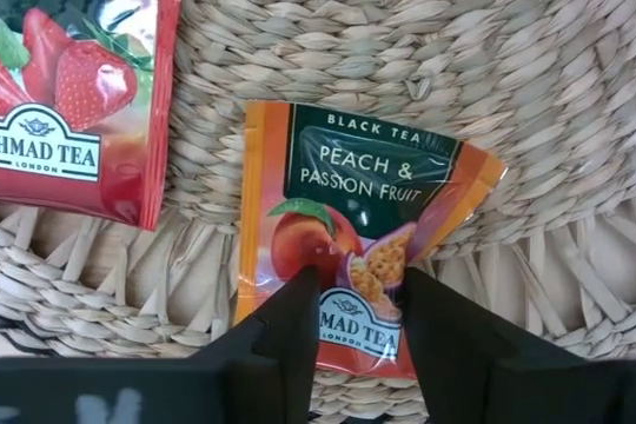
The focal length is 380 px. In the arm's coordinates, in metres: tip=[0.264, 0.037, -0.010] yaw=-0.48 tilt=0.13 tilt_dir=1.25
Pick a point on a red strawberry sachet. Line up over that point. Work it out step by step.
Red strawberry sachet: at (65, 107)
Spot straight below the gripper: (361, 279)
Error right in the picture: about -0.077 m
Error up in the picture: about 0.047 m
Picture right, in the arm's axes = (cos(yaw), sin(yaw)) = (cos(-0.48), sin(-0.48)) = (0.887, -0.462)
Picture up, in the arm's axes = (-sin(yaw), cos(yaw)) = (0.462, 0.887)
Move = error right * picture right + error up * picture up = -0.077 * (0.887, -0.462) + 0.047 * (0.462, 0.887) = (-0.047, 0.077) m
Goal = tip + move = (0.264, 0.037) + (-0.047, 0.077) = (0.217, 0.114) m
Distance to move = sqrt((-0.047)^2 + 0.077^2) = 0.090 m
Lined up before the move (within 0.02 m)? 0.090 >= 0.02, so no
